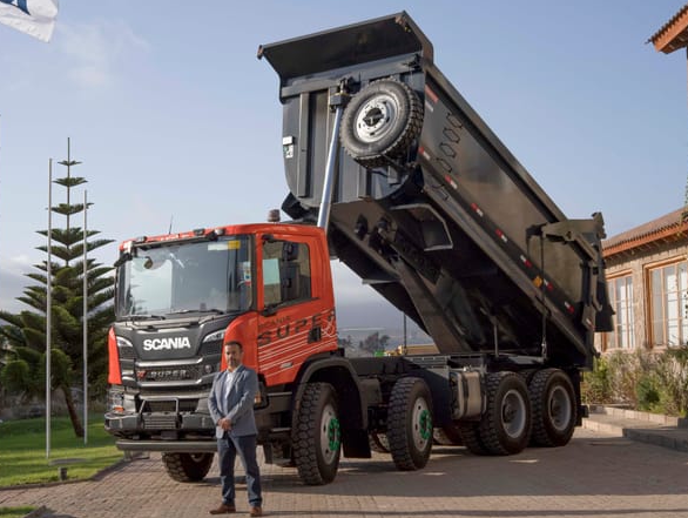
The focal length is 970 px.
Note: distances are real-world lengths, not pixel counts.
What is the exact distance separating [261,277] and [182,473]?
2.96 meters

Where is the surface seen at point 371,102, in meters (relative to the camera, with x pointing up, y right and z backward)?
(1.91, 0.34, -11.87)

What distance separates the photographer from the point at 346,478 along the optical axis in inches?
450

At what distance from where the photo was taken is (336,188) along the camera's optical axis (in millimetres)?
12401

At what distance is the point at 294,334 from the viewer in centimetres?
1042

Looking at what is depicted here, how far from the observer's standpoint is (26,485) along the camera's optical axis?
11.4 metres

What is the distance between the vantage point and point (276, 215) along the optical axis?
11.5m

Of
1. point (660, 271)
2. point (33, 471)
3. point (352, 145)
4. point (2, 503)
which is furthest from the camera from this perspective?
point (660, 271)

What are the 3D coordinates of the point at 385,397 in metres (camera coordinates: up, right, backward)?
(-1.76, 0.53, -12.29)

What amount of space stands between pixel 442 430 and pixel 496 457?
1.67 meters

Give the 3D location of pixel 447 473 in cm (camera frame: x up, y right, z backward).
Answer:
(-259, 125, -1167)

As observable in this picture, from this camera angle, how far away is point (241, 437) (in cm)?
901

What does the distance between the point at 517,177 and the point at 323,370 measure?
4234 millimetres

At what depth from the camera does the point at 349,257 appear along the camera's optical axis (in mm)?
13320

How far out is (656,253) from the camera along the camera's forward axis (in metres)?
21.8

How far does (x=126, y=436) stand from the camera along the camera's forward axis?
10.4 m

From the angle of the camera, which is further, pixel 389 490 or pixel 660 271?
pixel 660 271

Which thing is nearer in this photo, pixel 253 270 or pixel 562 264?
pixel 253 270

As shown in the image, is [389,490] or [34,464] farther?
[34,464]

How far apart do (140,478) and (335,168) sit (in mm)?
4648

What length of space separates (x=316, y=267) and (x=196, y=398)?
205 cm

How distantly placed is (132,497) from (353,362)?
123 inches

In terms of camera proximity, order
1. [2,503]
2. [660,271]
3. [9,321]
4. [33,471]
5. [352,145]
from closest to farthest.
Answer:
[2,503]
[352,145]
[33,471]
[660,271]
[9,321]
